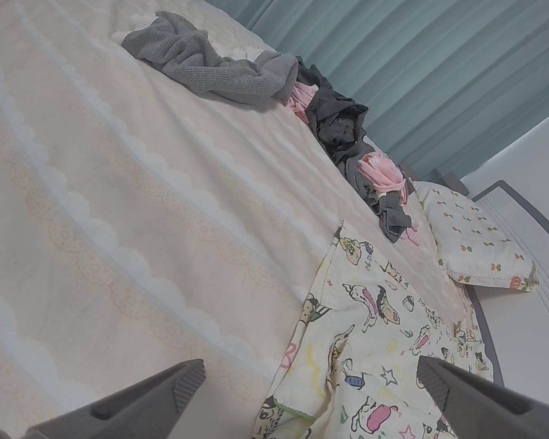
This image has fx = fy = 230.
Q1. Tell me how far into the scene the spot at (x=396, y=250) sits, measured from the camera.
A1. ~39.5 centimetres

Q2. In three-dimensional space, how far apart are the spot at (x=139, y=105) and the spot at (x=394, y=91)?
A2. ~144.4 centimetres

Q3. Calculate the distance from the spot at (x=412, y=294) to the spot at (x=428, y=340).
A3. ~7.7 centimetres

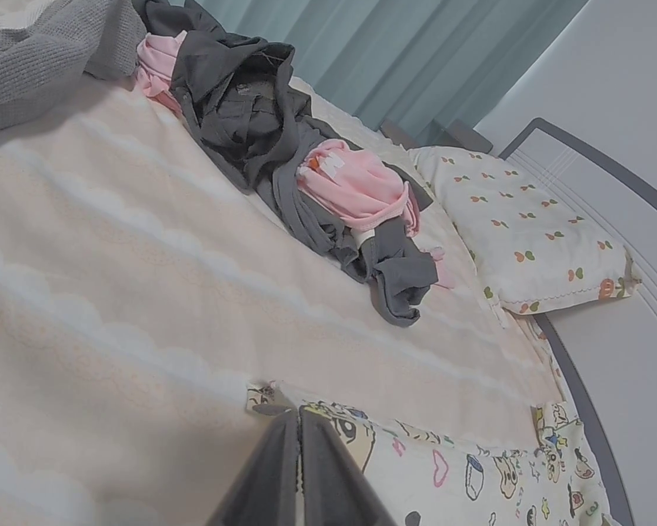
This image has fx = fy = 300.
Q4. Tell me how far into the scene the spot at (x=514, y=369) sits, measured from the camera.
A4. ~41.0 centimetres

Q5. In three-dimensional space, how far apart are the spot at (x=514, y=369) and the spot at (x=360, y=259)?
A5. ~32.7 centimetres

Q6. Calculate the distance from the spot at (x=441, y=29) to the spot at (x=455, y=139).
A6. ~47.6 centimetres

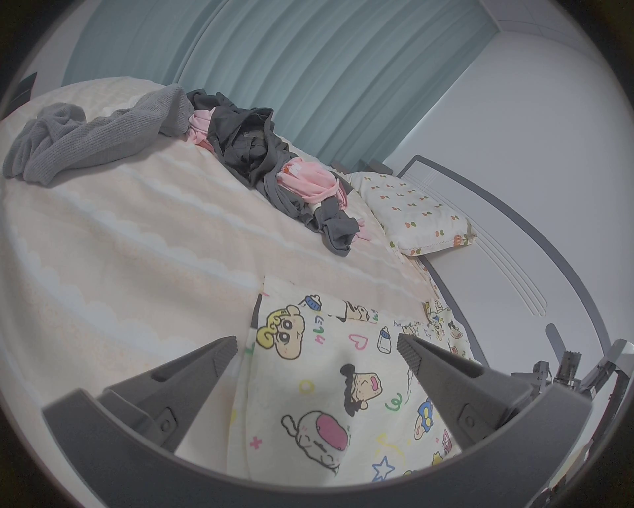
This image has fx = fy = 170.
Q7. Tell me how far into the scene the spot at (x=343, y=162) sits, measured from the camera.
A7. ~137.0 centimetres

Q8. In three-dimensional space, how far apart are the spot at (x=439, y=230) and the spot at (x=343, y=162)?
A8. ~110.2 centimetres

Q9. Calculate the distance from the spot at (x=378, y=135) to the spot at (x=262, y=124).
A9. ~135.5 centimetres

